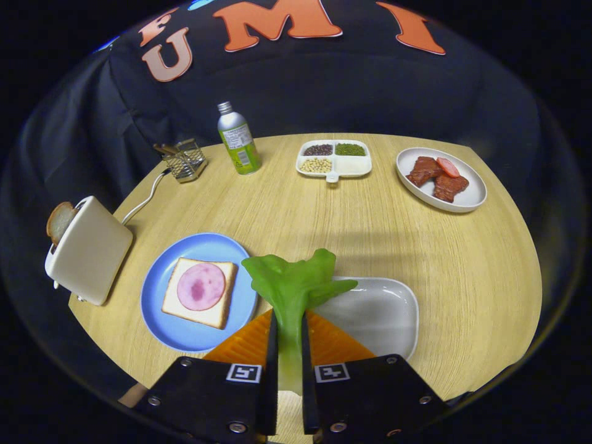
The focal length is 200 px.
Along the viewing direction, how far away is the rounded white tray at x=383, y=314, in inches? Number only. 7.4
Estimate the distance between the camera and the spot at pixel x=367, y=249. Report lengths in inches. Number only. 10.3
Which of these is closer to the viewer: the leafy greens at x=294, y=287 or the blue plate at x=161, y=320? leafy greens
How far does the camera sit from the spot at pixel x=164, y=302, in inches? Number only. 9.0
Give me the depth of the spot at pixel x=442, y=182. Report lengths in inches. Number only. 11.5
